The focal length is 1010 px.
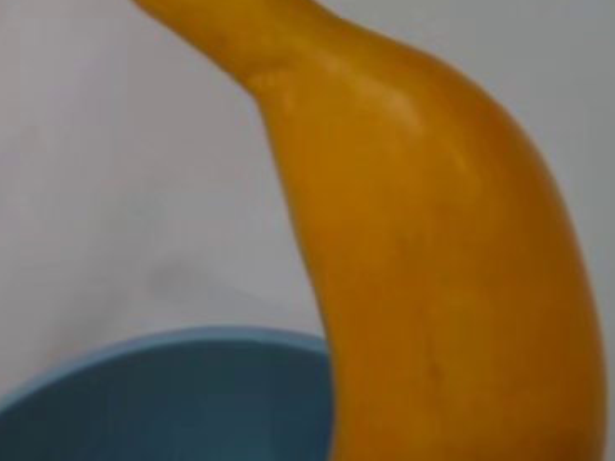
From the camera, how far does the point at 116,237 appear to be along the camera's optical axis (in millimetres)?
339

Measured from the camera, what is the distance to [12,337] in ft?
1.098

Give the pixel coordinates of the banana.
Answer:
[443,307]

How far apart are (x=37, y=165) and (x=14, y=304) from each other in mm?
52

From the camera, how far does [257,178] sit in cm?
33.0

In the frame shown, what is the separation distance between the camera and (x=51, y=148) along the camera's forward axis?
1.194ft

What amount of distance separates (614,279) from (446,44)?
10.0cm

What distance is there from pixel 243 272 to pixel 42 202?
8.4 centimetres

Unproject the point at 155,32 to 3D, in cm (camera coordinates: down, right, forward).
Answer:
(-7.3, -5.6, 37.4)

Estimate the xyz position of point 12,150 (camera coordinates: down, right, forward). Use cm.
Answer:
(-2.9, -10.5, 36.9)

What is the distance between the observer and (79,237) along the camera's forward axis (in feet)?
1.126

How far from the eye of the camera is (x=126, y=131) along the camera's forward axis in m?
0.357

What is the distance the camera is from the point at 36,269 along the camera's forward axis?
13.50 inches

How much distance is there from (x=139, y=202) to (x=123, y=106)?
41 mm

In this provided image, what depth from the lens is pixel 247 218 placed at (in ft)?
1.067
